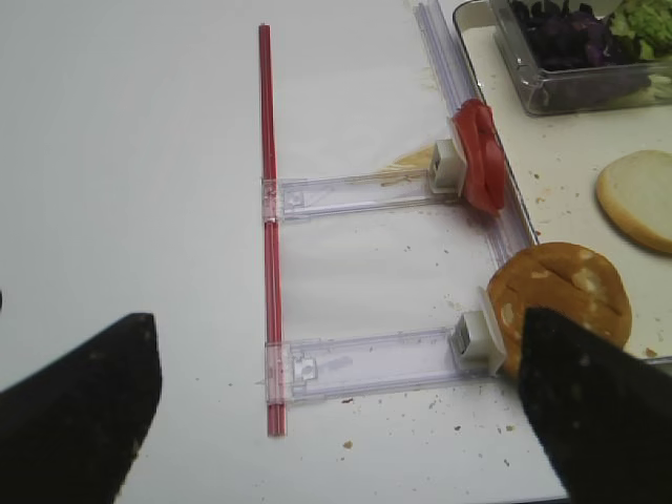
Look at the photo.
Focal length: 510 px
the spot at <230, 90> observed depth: 18.9 in
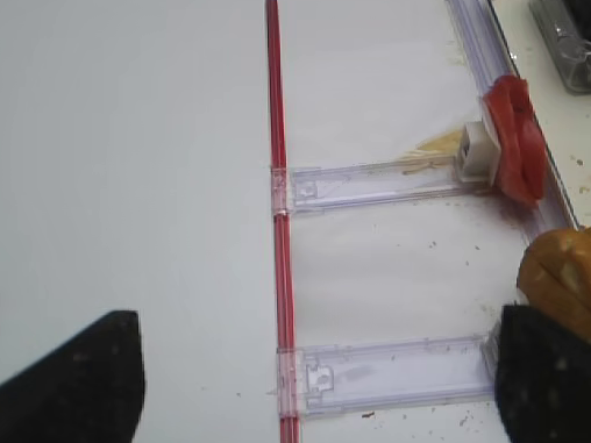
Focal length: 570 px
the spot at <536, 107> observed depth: 16.8 in
